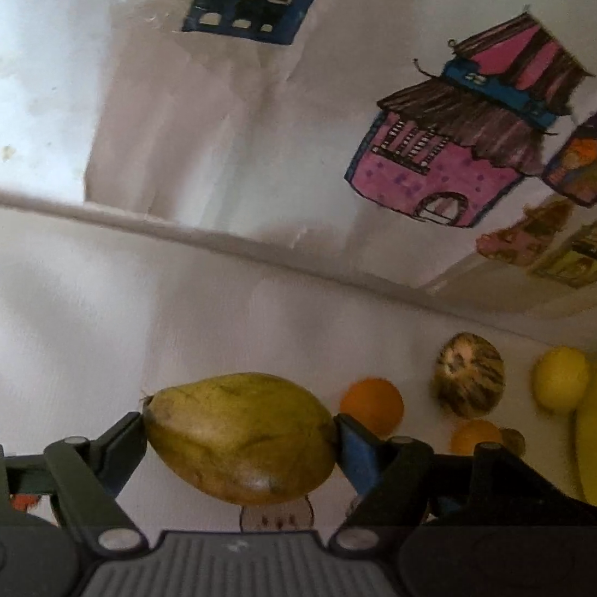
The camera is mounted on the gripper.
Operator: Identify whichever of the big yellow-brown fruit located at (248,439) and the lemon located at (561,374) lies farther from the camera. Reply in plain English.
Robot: Comparing how far the big yellow-brown fruit located at (248,439) and the lemon located at (561,374) are from the camera, the farther is the lemon.
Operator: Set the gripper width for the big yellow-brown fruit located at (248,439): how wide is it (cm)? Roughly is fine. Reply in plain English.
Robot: The estimated width of the big yellow-brown fruit located at (248,439) is 6 centimeters.
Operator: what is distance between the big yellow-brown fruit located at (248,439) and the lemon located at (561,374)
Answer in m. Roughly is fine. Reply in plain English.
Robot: The vector from the big yellow-brown fruit located at (248,439) to the lemon located at (561,374) has a length of 0.30 meters.
